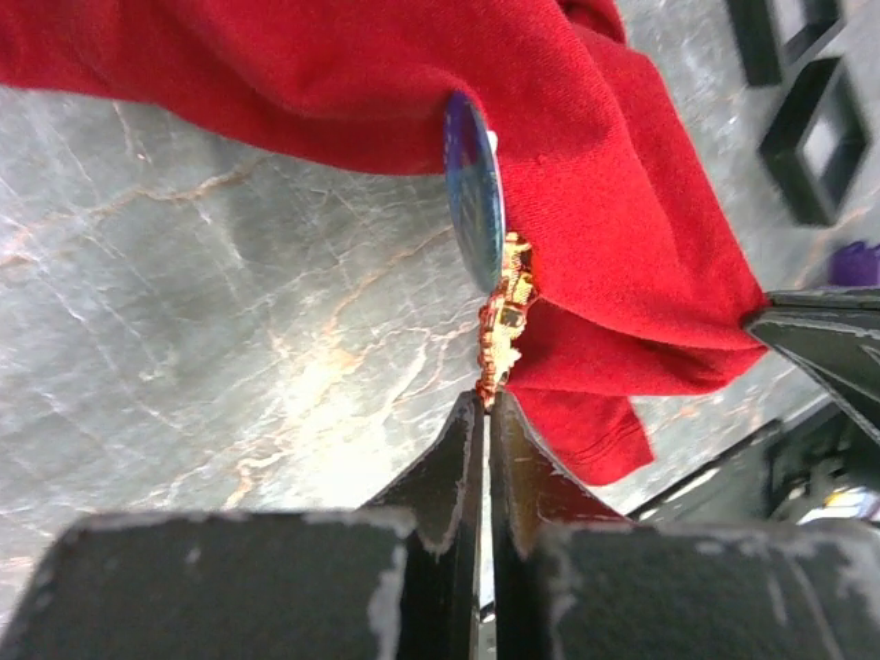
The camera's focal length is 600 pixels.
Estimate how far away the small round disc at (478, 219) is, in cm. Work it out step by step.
Real span ~ 4.1 cm
Edges: (459, 92), (490, 292)
Span in pixels = sqrt((490 - 459)**2 + (292 - 92)**2) = 202 px
Distance from the camera = focal length * real span / span in pixels = 600 * 4.1 / 202 = 12.2 cm
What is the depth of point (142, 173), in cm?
16.5
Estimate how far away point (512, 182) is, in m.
0.132
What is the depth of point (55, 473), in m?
0.166
